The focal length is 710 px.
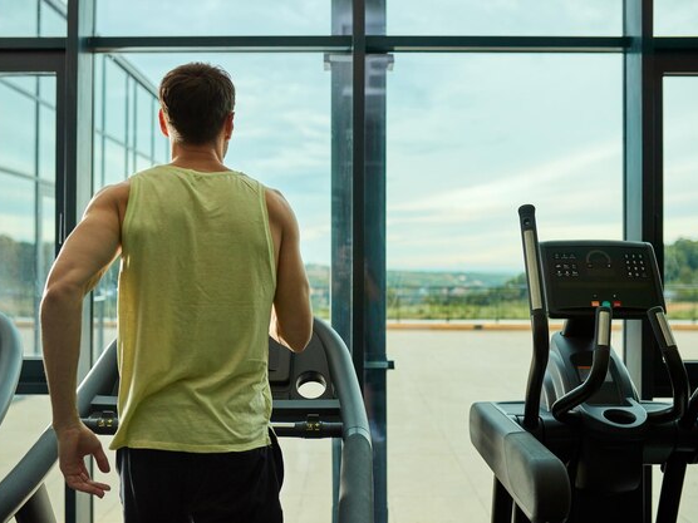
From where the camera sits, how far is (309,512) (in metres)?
2.87

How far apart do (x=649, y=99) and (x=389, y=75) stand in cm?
103

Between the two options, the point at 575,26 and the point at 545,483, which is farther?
the point at 575,26

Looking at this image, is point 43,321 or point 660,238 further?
point 660,238

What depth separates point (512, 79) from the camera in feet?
9.75

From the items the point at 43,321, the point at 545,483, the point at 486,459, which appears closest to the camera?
the point at 43,321

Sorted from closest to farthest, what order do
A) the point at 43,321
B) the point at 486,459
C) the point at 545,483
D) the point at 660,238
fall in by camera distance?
the point at 43,321 < the point at 545,483 < the point at 486,459 < the point at 660,238

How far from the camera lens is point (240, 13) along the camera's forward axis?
2877 mm

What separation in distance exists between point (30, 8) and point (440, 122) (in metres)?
1.76

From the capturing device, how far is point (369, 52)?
2841 millimetres

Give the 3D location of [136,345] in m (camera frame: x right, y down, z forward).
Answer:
(-0.39, 0.15, 1.29)

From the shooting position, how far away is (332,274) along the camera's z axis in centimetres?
291

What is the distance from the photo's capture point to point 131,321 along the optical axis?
4.26ft

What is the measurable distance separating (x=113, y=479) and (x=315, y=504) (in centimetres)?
85

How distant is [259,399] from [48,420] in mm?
1897

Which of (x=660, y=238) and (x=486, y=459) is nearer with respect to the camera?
(x=486, y=459)

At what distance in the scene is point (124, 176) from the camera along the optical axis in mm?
3160

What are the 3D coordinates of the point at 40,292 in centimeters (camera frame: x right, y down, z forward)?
(-129, 13, 294)

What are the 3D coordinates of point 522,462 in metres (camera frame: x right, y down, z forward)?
(0.45, 0.52, 1.84)

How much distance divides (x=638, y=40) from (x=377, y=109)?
41.7 inches

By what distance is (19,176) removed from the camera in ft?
9.74

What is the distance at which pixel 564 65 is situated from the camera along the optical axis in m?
2.95

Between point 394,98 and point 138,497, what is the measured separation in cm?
205
